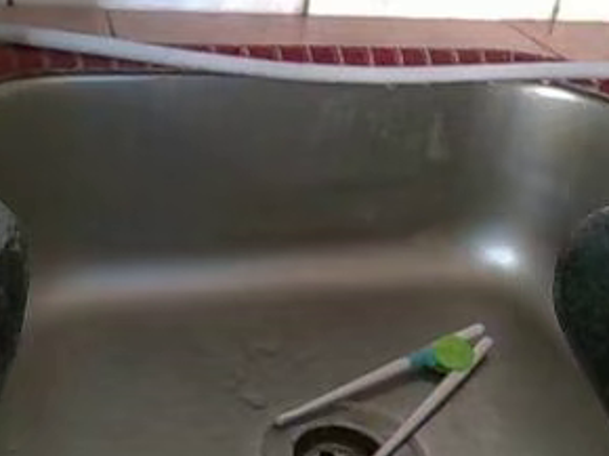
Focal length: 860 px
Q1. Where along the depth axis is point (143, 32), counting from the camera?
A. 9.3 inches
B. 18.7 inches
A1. B

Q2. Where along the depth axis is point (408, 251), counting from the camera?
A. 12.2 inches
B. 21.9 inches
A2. B

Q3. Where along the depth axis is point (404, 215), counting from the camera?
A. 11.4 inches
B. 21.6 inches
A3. B

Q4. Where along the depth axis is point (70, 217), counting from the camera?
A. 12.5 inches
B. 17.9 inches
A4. B

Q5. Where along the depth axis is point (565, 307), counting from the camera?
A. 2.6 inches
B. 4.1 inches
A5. B

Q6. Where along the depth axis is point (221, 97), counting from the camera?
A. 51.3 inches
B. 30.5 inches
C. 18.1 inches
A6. C

